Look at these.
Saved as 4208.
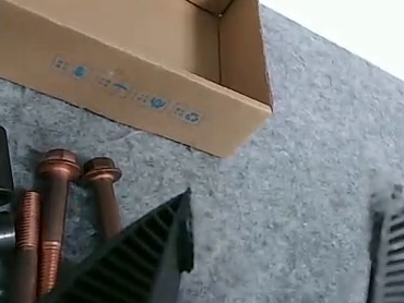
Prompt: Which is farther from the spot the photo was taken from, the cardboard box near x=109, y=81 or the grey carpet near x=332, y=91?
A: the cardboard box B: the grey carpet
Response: B

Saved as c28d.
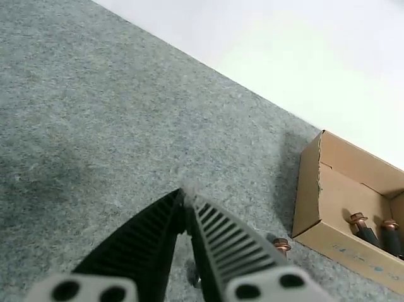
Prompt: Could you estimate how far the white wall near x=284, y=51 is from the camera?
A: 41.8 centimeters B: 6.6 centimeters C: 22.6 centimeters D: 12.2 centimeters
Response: A

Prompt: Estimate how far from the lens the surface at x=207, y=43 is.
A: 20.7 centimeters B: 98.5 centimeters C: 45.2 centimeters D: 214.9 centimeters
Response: C

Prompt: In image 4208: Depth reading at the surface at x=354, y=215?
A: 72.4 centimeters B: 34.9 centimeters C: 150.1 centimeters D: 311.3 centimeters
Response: B

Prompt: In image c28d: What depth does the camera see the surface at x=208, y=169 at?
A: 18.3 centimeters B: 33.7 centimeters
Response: B

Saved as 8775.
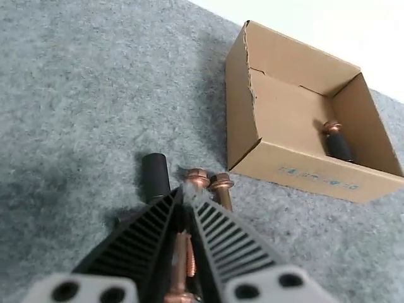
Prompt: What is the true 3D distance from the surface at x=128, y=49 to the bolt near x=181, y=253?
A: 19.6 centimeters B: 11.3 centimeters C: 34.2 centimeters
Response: A

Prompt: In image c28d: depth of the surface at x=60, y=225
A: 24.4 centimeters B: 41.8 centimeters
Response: A

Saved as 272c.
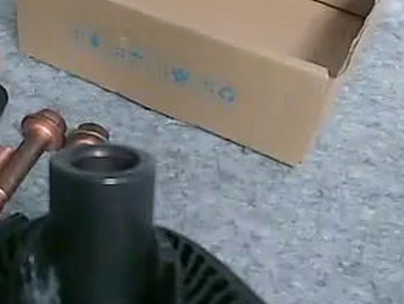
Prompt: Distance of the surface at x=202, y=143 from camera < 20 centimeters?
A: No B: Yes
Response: A

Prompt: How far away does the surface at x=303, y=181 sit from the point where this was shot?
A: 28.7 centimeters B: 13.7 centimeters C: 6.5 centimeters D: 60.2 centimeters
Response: A

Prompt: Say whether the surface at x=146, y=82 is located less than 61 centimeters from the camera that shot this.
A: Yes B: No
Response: A

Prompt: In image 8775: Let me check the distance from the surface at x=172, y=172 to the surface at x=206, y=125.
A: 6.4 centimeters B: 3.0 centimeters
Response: A

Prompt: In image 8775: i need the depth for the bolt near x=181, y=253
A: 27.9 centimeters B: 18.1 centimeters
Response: B

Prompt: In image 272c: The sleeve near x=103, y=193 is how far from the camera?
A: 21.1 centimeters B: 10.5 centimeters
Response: B

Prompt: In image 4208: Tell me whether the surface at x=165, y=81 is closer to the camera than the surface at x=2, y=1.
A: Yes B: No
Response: B

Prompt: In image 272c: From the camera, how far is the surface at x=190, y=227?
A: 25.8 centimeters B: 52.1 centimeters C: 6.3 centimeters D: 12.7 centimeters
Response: A

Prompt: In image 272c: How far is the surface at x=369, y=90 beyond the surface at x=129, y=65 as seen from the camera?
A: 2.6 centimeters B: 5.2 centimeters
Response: B

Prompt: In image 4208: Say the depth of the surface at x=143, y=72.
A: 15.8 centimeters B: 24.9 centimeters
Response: B

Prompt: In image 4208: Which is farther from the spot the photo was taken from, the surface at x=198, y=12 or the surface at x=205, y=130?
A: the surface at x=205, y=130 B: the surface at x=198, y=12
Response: B

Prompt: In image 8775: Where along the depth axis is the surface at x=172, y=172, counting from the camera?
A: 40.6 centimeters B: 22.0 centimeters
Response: B

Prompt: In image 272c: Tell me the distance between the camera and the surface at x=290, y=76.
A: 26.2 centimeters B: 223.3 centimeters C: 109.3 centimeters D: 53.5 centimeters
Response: A

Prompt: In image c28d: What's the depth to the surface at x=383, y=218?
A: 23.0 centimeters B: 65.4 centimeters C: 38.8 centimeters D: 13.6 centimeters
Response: C

